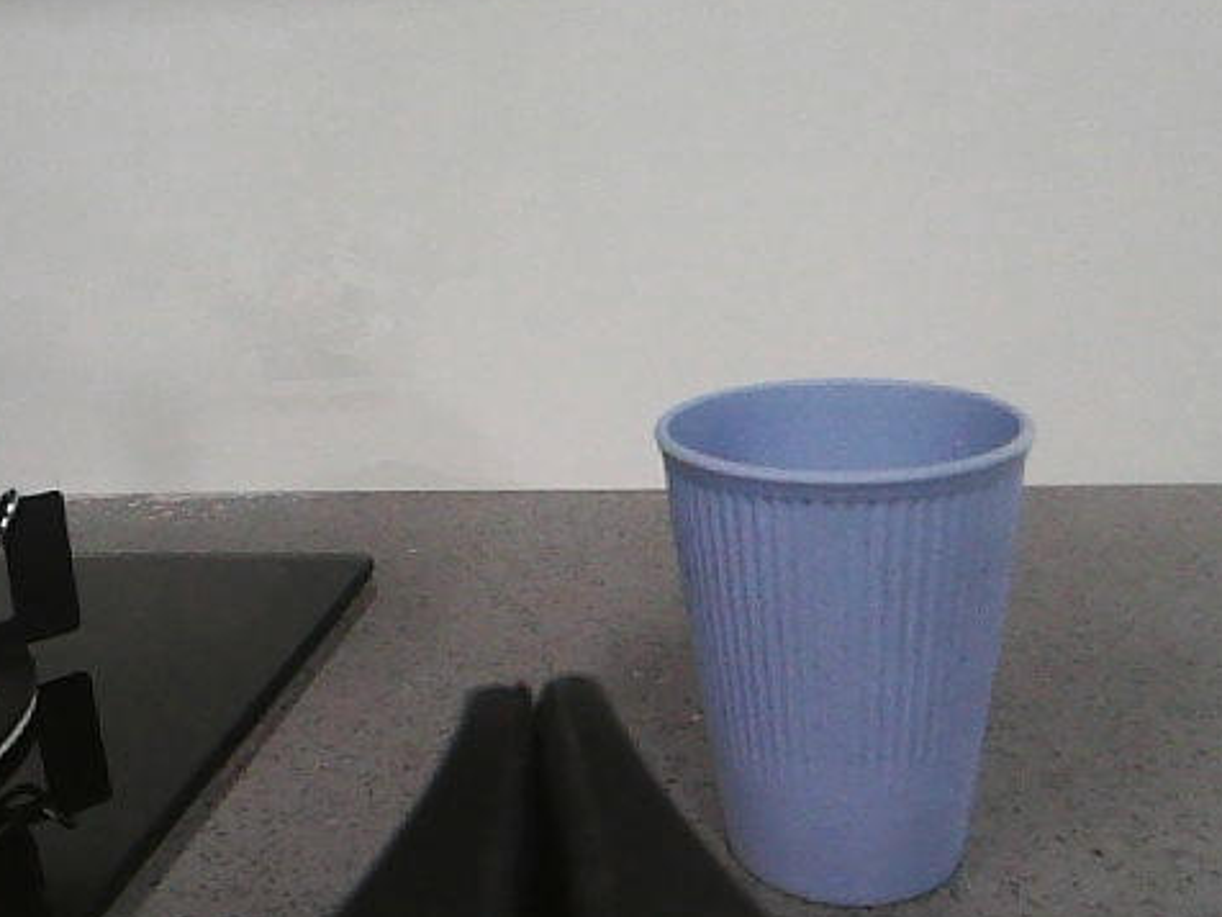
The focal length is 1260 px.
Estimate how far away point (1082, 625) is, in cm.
42.1
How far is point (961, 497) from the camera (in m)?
0.247
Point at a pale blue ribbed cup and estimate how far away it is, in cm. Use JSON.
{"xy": [843, 509], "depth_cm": 24.6}
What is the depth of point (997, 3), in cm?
50.0
